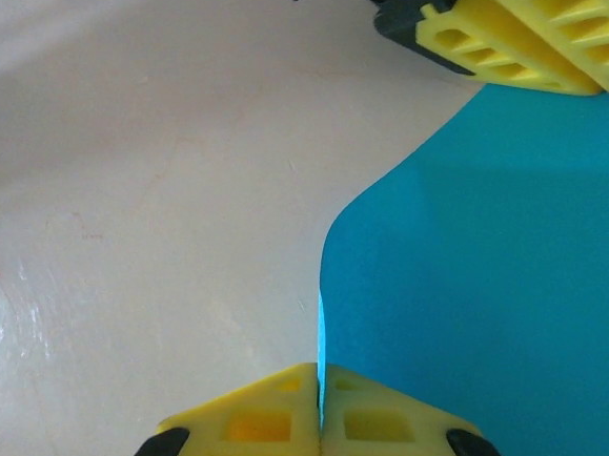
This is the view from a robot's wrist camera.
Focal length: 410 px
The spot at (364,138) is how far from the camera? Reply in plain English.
In camera coordinates, the spot at (364,138) has a depth of 0.144 m.

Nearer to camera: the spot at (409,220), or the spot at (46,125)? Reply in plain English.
Of the spot at (409,220) and the spot at (46,125), nearest the camera position is the spot at (409,220).

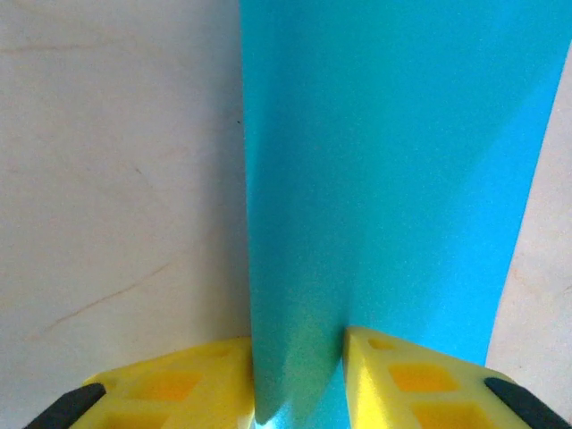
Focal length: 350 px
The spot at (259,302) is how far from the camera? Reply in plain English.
In camera coordinates, the spot at (259,302) has a depth of 0.076 m.

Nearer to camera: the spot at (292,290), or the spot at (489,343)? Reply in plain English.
Of the spot at (292,290) and the spot at (489,343), nearest the camera position is the spot at (292,290).

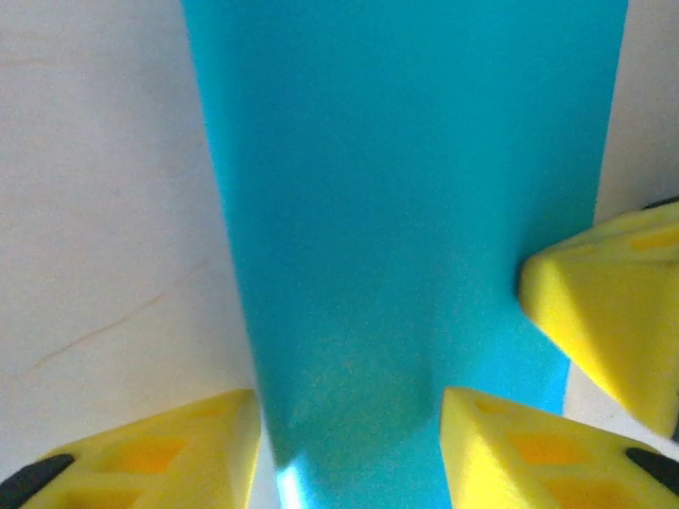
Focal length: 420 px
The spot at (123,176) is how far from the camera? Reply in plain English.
In camera coordinates, the spot at (123,176) has a depth of 0.070 m.

